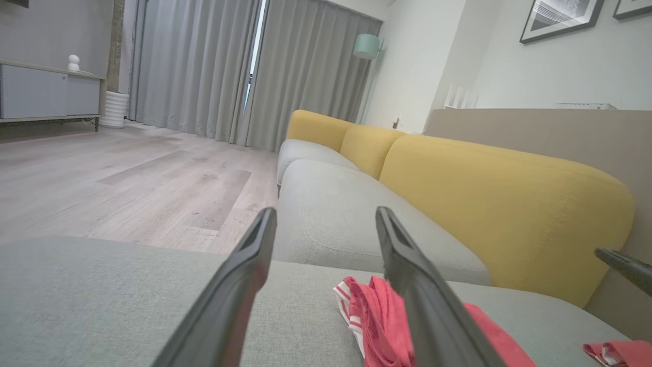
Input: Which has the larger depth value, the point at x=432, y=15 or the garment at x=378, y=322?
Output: It's the point at x=432, y=15.
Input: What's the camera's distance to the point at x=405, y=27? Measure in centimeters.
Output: About 260.9 centimeters.
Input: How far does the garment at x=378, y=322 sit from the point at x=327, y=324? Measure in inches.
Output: I get 2.5 inches.
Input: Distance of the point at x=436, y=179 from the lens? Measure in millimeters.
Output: Its depth is about 1100 millimeters.
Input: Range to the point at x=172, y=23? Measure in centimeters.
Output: Somewhere near 297.6 centimeters.
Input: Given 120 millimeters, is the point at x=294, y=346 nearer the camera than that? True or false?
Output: False
